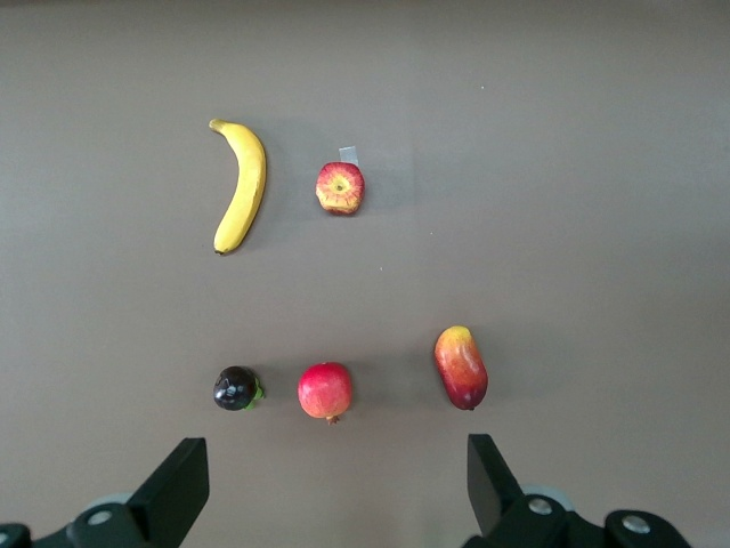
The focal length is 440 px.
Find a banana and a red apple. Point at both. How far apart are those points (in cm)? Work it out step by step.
Banana: at (246, 147), depth ≈ 61.3 cm
Red apple: at (340, 183), depth ≈ 58.8 cm
Offset in the image plane ≈ 14.3 cm
Depth offset = 61.3 − 58.8 = 2.5 cm
Distance = √(offset in the image plane² + depth offset²) = √(14.3² + 2.5²) = 14.5 cm
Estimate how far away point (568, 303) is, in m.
0.65
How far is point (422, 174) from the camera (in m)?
0.64
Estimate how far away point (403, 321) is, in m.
0.66
